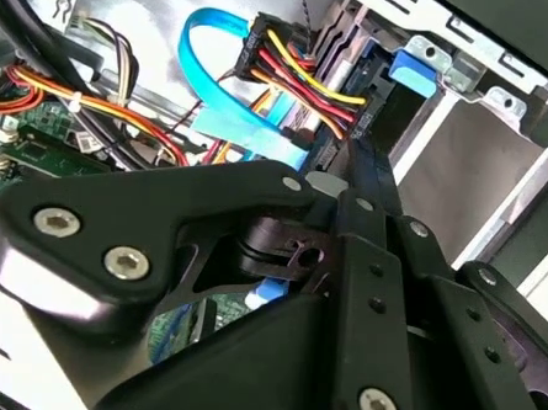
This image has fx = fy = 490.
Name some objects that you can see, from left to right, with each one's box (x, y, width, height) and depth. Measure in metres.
1. blue flat cable: [179, 9, 101, 125], 0.150 m
2. blue flat cable: [195, 108, 113, 62], 0.153 m
3. blue flat cable: [243, 94, 55, 76], 0.247 m

